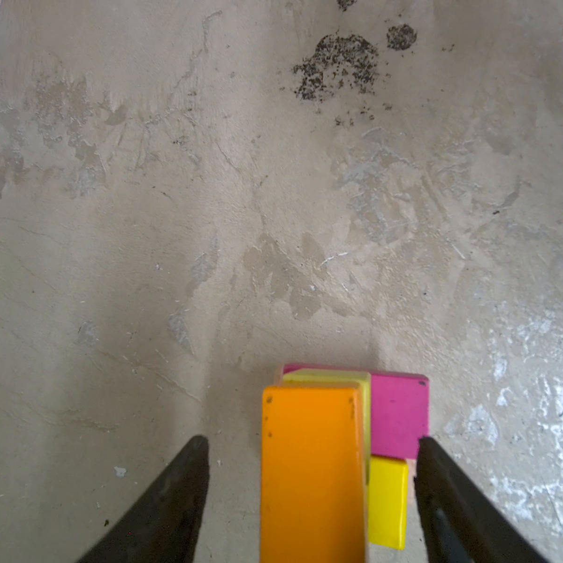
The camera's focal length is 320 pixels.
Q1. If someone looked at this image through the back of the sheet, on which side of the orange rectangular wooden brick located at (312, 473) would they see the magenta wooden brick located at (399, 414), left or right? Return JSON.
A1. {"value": "left"}

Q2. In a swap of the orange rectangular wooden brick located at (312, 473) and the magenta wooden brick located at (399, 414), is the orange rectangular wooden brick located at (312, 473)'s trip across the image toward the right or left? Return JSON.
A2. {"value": "right"}

